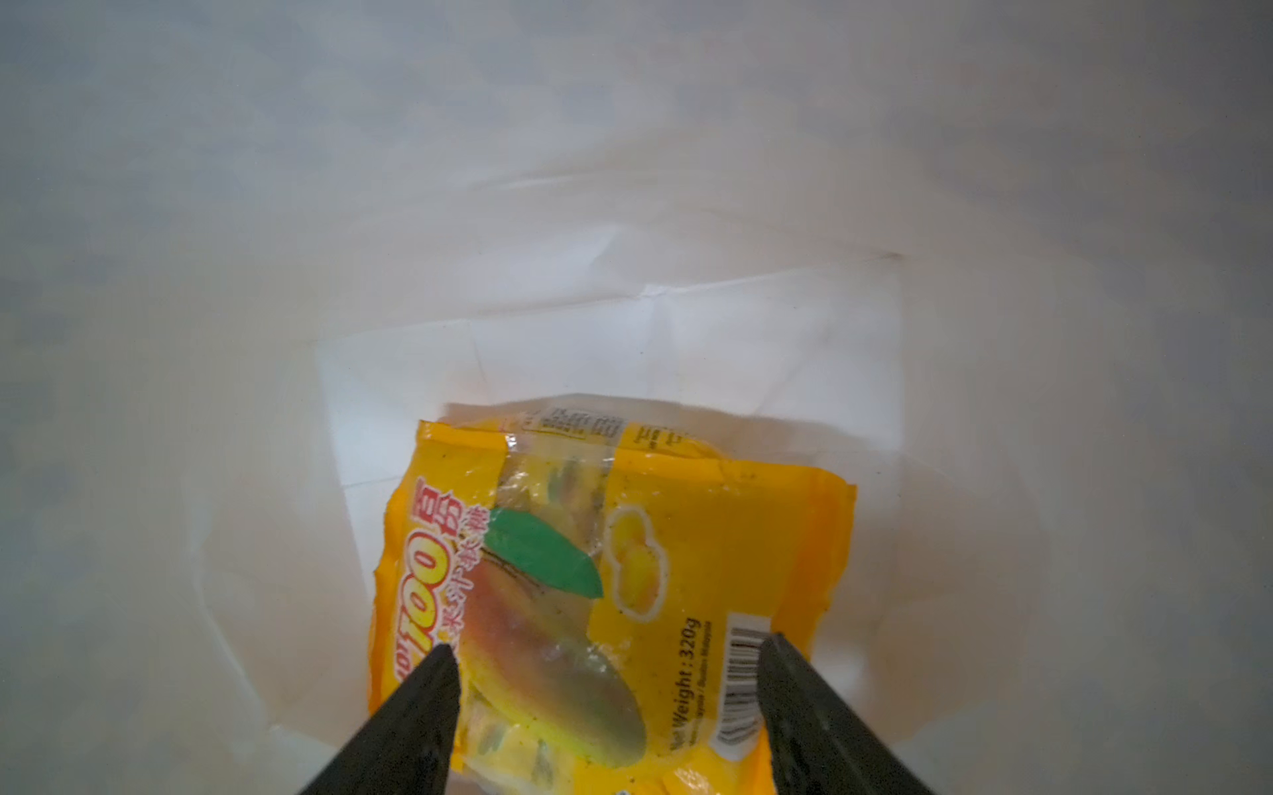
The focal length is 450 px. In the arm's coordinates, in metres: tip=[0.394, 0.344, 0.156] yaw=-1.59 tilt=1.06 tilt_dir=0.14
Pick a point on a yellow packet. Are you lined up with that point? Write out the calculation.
Yellow packet: pixel (607, 558)
Going straight down, the gripper lands at: (653, 668)
Error right in the picture ≈ -0.011 m
Error up in the picture ≈ 0.027 m
Picture right, in the arm's axes = (cos(yaw), sin(yaw)) = (cos(-1.59), sin(-1.59)) = (-0.019, -1.000)
Picture up, in the arm's axes = (-sin(yaw), cos(yaw)) = (1.000, -0.019)
Move = error right × picture right + error up × picture up = -0.011 × (-0.019, -1.000) + 0.027 × (1.000, -0.019) = (0.027, 0.010) m
New position = tip + move = (0.394, 0.344) + (0.027, 0.010) = (0.421, 0.354) m
Distance to move = √(0.027² + 0.010²) = 0.029 m
Lined up (within 0.02 m)? 0.029 ≥ 0.02, so no
